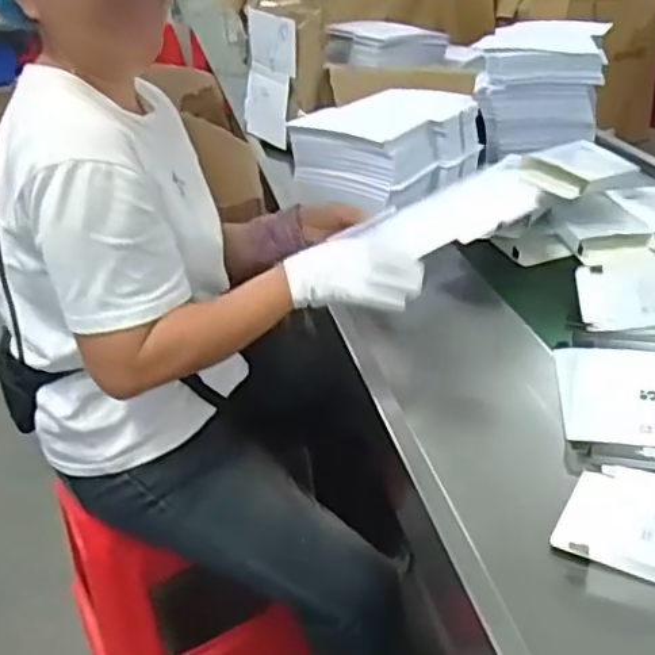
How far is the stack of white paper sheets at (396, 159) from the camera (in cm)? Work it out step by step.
Opposite edges: (294, 173), (478, 127)
True size ≈ 32.7 cm
Size in the image = √((478 - 294)² + (173 - 127)²) = 190 px
Focal length ≈ 760 px
Distance from the camera = focal length · true size / size in the image = 760 · 32.7 / 190 = 130.8 cm
